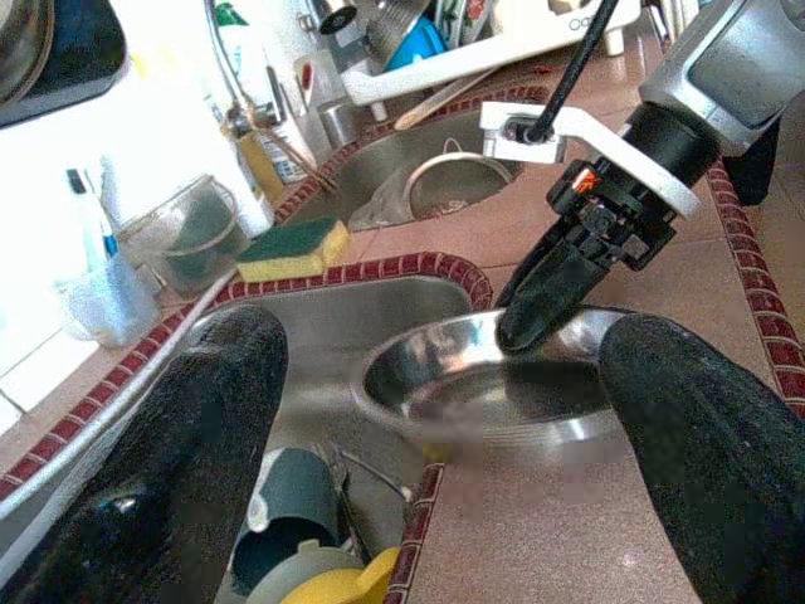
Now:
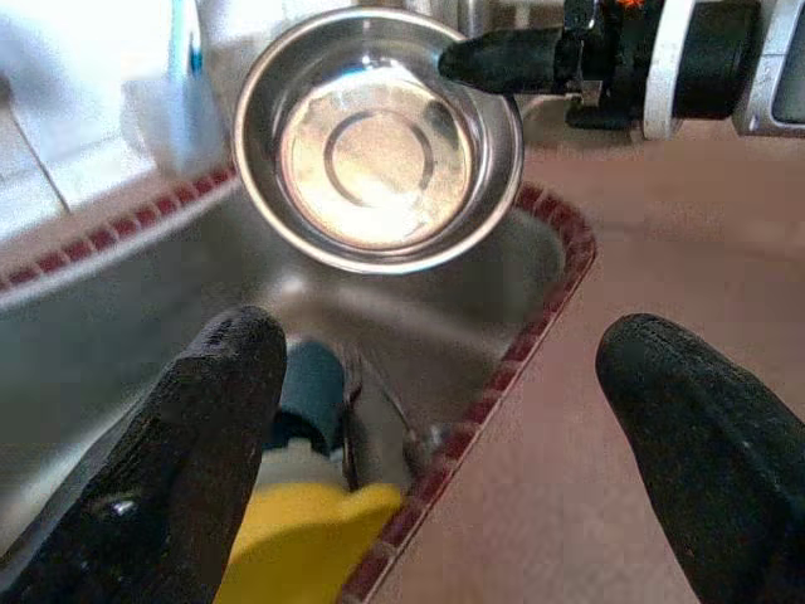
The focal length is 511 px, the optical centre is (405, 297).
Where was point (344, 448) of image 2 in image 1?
[351, 536]
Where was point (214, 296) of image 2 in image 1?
hidden
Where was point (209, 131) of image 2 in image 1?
[140, 301]
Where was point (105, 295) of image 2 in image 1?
hidden
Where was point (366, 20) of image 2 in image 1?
moved
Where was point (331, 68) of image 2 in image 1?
moved
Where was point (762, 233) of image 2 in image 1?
hidden
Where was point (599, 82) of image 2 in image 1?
moved
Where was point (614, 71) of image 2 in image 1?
moved
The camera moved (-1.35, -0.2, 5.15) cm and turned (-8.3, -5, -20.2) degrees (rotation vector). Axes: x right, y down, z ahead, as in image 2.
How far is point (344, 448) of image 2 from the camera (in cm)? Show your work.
In image 1: (351, 536)
Lens distortion: small
Without the rotation = (351, 536) rotated by (8.3, 5, 20.2) degrees = (335, 427)
Shift in y = 427 - 448 = -21 px
Pixels from centre = 427 - 297 = 130 px
Depth = (focal length × move down - pixels from centre × move ahead) / shift = (511 × (-0.2) - 130 × 5.15) / (-21) = (-102.2 - 669.5) / (-21) = -771.7 / (-21) = 36.7 cm
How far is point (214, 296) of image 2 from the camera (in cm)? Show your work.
In image 1: hidden, so can't triangulate
Depth ≈ 46.6 cm
